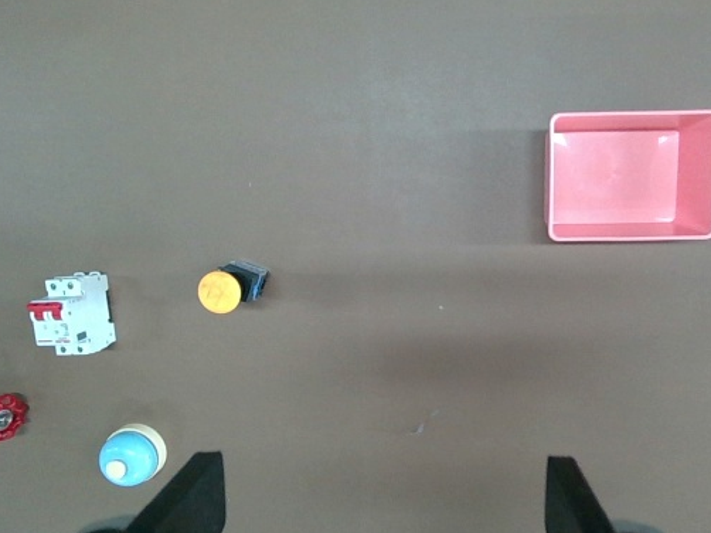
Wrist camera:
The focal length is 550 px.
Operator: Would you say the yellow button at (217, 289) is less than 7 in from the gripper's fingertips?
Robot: No
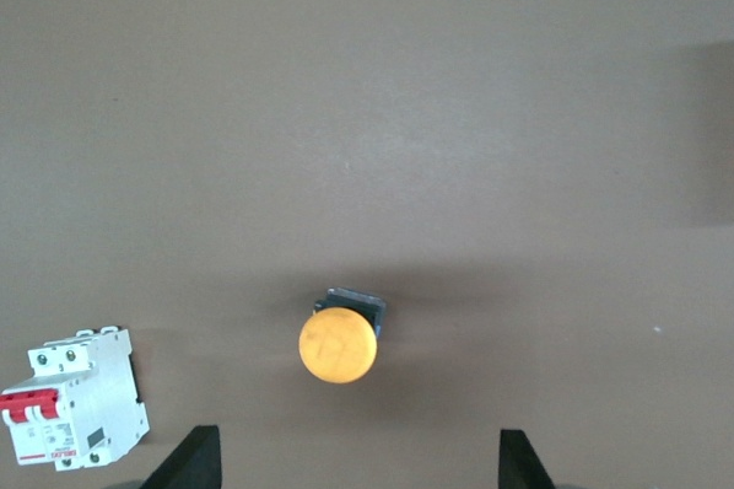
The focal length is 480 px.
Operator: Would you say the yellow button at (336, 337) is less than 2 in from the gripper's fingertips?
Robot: No
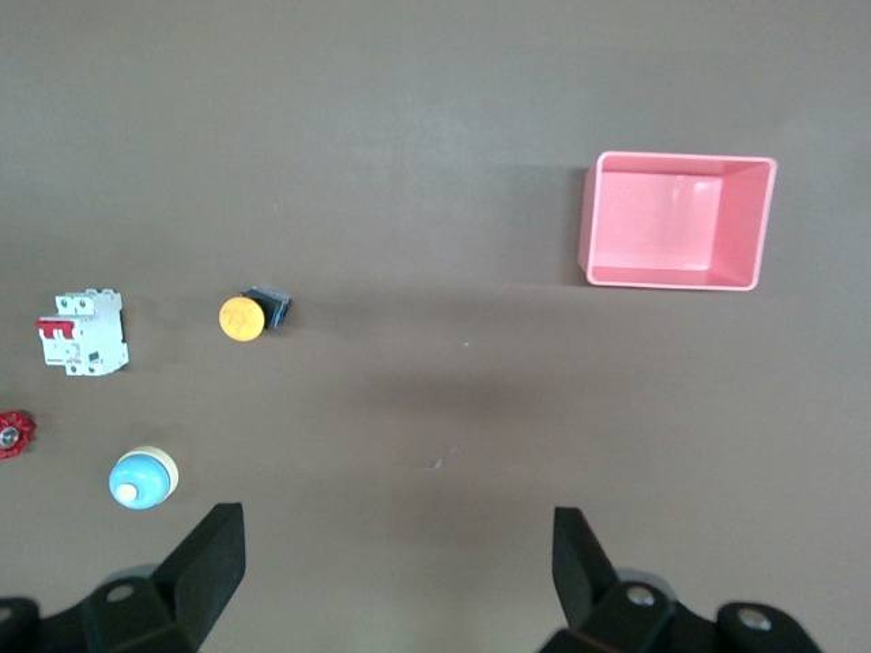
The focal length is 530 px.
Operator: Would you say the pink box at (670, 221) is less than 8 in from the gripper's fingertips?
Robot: No
